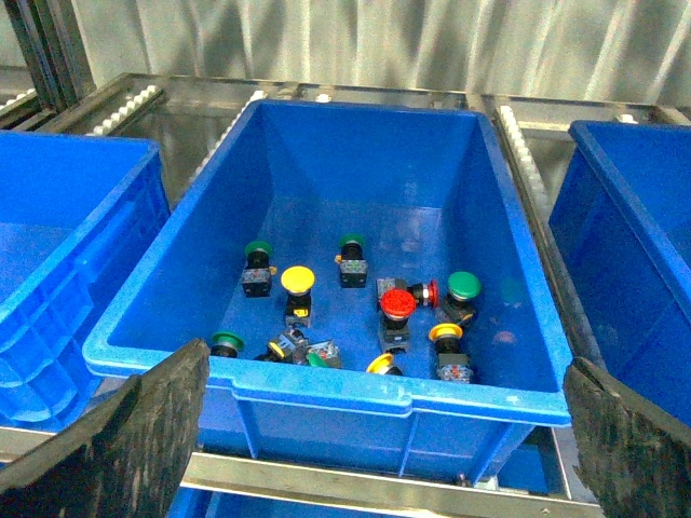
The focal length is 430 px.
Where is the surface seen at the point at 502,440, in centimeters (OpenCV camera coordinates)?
(11.9, 13.2, 32.4)

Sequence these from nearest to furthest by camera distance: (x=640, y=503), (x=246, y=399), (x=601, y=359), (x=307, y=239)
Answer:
(x=640, y=503), (x=246, y=399), (x=601, y=359), (x=307, y=239)

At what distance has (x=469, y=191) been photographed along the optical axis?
63.6 centimetres

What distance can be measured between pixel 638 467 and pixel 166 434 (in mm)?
87

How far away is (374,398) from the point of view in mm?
287

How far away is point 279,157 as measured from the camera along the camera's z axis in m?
0.730

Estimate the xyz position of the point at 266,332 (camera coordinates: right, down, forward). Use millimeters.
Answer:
(-98, 83, 533)

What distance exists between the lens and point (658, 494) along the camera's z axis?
7.3cm

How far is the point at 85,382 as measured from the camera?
1.446ft

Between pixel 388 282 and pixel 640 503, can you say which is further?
pixel 388 282

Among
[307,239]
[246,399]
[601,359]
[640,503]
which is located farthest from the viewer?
[307,239]

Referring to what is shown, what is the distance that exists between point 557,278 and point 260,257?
40.2 centimetres

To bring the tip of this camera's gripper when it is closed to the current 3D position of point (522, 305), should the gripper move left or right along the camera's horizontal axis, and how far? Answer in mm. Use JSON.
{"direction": "right", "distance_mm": 146}

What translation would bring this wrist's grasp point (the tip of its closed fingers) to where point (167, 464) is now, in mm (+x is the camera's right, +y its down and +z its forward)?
(-43, 17, -20)

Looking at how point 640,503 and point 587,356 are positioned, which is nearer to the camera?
point 640,503

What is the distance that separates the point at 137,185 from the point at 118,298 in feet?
0.704

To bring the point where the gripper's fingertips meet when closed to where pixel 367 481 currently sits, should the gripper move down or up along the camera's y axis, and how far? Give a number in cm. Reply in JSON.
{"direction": "down", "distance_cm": 17.3}

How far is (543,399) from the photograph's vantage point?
291 millimetres

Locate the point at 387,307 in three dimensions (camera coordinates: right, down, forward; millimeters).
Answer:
(48, 47, 491)

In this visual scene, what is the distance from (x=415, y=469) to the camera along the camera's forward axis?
0.393 m

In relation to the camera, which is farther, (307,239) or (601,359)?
(307,239)

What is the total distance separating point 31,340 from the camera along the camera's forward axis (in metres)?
0.374

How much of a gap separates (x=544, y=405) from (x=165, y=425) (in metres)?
0.275

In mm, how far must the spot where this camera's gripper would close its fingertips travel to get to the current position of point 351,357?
405

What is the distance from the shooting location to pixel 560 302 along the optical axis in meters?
0.541

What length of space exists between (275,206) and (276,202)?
0.044 ft

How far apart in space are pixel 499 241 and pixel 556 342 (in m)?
0.173
